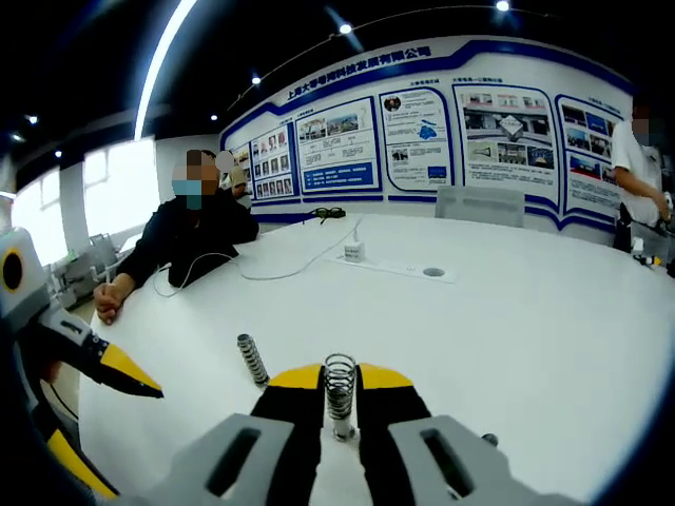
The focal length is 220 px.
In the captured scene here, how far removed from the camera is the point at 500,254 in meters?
0.441

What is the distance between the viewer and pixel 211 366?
0.201 m

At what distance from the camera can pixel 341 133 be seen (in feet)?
7.316

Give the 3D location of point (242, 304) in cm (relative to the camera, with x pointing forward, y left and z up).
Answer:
(33.8, 16.5, -7.2)

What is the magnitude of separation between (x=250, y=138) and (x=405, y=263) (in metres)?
3.825

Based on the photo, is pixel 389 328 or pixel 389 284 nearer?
pixel 389 328

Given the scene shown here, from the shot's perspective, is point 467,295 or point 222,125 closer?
point 467,295

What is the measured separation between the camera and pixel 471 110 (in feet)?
4.453

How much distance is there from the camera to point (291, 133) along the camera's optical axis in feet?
8.622

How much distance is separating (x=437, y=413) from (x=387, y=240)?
1.674ft

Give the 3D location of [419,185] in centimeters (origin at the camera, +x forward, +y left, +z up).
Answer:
(195.8, -74.9, 73.1)

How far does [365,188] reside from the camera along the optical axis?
231.9 cm

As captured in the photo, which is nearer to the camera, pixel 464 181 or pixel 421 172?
pixel 464 181

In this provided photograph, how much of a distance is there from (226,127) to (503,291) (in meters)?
5.028

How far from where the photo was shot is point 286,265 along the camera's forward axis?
1.628 feet

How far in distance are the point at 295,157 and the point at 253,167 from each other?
3.563 ft

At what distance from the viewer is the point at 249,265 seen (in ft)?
1.710
